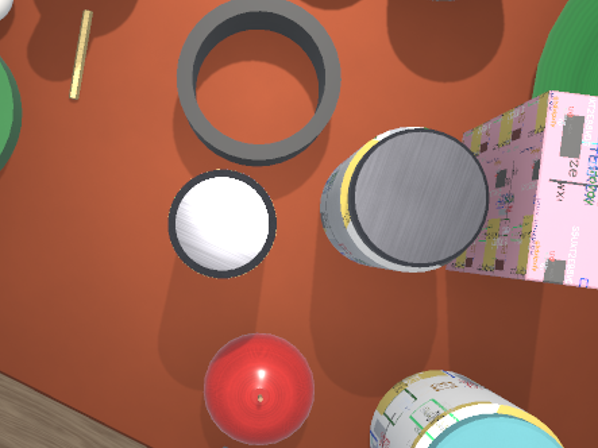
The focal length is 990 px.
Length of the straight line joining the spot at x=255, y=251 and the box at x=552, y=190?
The distance of the spot at x=255, y=251 from the box at x=552, y=190 is about 13.9 cm.

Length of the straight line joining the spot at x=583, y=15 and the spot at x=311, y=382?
The distance of the spot at x=583, y=15 from the spot at x=311, y=382 is about 27.6 cm.

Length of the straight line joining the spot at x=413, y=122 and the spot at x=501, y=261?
The distance of the spot at x=413, y=122 from the spot at x=501, y=261 is about 15.4 cm.

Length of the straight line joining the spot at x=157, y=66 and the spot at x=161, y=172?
The distance of the spot at x=157, y=66 from the spot at x=161, y=172 is about 6.5 cm.

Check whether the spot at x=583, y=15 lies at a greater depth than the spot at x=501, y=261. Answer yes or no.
Yes.

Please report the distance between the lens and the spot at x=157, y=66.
The spot at x=157, y=66 has a depth from the camera of 60.8 cm.

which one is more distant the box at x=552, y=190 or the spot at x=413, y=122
Checking the box at x=552, y=190 against the spot at x=413, y=122, the farther from the camera turns out to be the spot at x=413, y=122.

